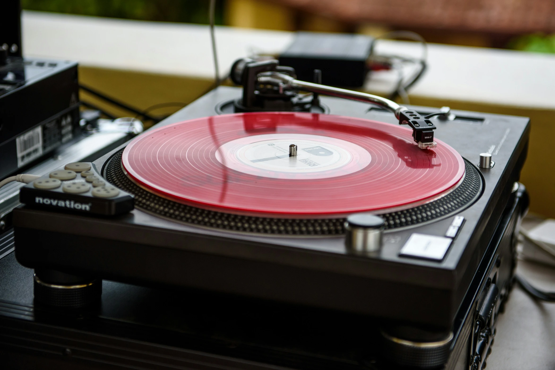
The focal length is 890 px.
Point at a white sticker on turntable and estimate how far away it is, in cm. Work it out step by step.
Location: (297, 166)
Edges: (216, 154), (370, 158)
Size in the image = √((370 - 216)² + (158 - 154)²) = 154 px
Real size ≈ 13.7 cm
Distance from the camera = focal length × real size / size in the image = 890 × 13.7 / 154 = 79.2 cm
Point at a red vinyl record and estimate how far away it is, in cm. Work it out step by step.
Location: (285, 179)
Edges: (121, 159), (463, 170)
Size in the image = √((463 - 121)² + (170 - 159)²) = 342 px
Real size ≈ 29.3 cm
Distance from the camera = focal length × real size / size in the image = 890 × 29.3 / 342 = 76.2 cm
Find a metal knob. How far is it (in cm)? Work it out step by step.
Location: (364, 232)
Edges: (359, 251), (368, 213)
Size in the image = √((368 - 359)² + (251 - 213)²) = 39 px
Real size ≈ 2.8 cm
Distance from the camera = focal length × real size / size in the image = 890 × 2.8 / 39 = 63.9 cm
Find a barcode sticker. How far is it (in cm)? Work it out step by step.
Location: (29, 146)
Edges: (19, 166), (39, 126)
Size in the image = √((39 - 19)² + (166 - 126)²) = 45 px
Real size ≈ 4.6 cm
Distance from the camera = focal length × real size / size in the image = 890 × 4.6 / 45 = 91.0 cm
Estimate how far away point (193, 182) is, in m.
0.718
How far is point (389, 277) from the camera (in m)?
0.631
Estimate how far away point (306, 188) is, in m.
0.712
